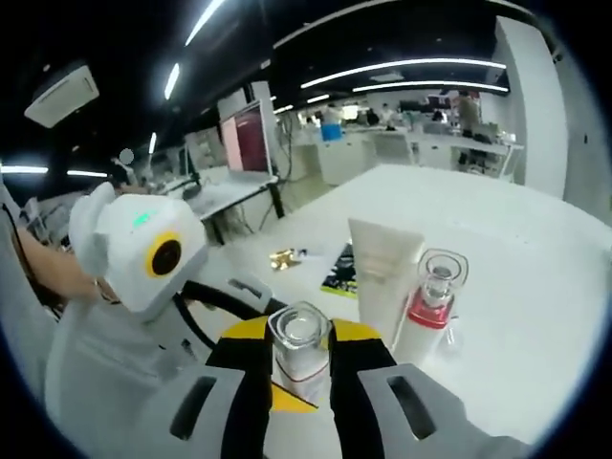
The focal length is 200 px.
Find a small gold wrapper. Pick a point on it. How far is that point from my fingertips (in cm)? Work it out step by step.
Where the fingertips would meet: at (319, 313), depth ≈ 12.8 cm
Small gold wrapper: at (283, 258), depth ≈ 45.4 cm
Ahead = object depth - fingertip depth = 45.4 - 12.8 = 32.6 cm
Right of the fingertips ≈ -5.4 cm
Down from the fingertips ≈ 0.8 cm
Straight-line distance = sqrt(ahead^2 + right^2 + down^2) = sqrt(32.6^2 + (-5.4)^2 + 0.8^2) = 33.1 cm
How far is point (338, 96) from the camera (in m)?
4.305
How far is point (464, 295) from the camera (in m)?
0.245
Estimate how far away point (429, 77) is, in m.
3.004
